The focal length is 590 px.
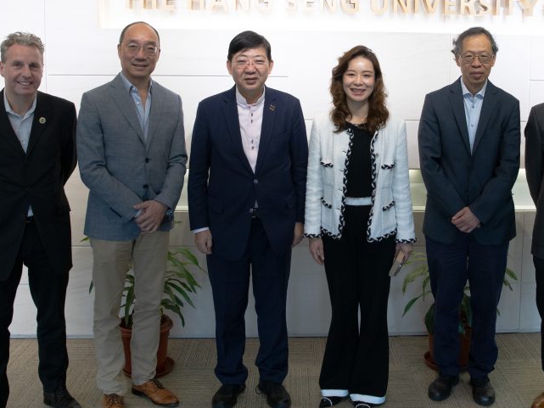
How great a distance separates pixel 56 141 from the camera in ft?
9.42

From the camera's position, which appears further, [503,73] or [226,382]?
[503,73]

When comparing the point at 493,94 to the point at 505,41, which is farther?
the point at 505,41

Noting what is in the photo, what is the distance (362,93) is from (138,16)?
5.91 ft

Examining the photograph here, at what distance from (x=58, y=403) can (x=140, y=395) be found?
1.33ft

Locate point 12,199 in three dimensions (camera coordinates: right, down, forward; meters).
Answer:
(-1.17, -0.02, 2.77)

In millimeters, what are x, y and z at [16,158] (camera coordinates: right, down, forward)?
(-1153, -211, 2769)

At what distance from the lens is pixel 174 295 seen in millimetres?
3735

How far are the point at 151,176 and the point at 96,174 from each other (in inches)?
10.0

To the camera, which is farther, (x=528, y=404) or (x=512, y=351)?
(x=512, y=351)

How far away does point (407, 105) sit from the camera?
3776 mm

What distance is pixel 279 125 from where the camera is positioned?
287 centimetres

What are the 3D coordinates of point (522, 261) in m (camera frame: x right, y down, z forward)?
(1.70, 0.39, 3.92)

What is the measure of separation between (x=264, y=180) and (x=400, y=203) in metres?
0.67

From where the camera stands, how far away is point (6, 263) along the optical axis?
2789mm

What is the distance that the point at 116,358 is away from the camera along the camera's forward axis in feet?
10.0

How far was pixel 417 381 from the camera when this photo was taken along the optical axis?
3.34 metres

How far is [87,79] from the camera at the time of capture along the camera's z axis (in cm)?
379

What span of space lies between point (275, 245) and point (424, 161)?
2.85 feet

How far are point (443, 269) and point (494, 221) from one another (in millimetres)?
360

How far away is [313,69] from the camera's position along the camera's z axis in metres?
3.74
